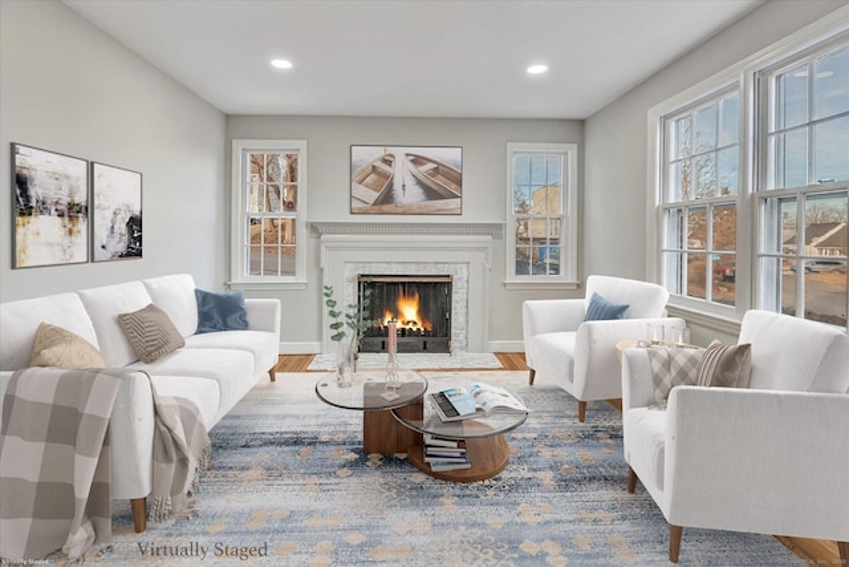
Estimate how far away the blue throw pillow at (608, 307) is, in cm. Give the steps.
Edge pixels: (586, 307), (629, 307)
Physical size: about 31.5 cm
Size in pixels = 629 - 586 = 43 px
Focal length: about 470 px
Depth = focal length * physical size / size in pixels = 470 * 31.5 / 43 = 344.3 cm
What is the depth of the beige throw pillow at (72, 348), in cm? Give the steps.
Edge pixels: (30, 359), (106, 363)
Physical size: about 33.4 cm
Size in pixels = sqrt((106 - 30)^2 + (363 - 359)^2) = 76 px
Depth = focal length * physical size / size in pixels = 470 * 33.4 / 76 = 206.6 cm
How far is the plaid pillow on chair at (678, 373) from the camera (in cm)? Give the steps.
Edge pixels: (661, 346), (661, 407)
Physical size: about 29.2 cm
Size in pixels = 407 - 346 = 61 px
Depth = focal length * physical size / size in pixels = 470 * 29.2 / 61 = 225.0 cm
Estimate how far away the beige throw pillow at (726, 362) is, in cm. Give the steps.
Edge pixels: (698, 365), (751, 365)
Physical size: about 23.0 cm
Size in pixels = 751 - 698 = 53 px
Depth = focal length * physical size / size in pixels = 470 * 23.0 / 53 = 204.0 cm
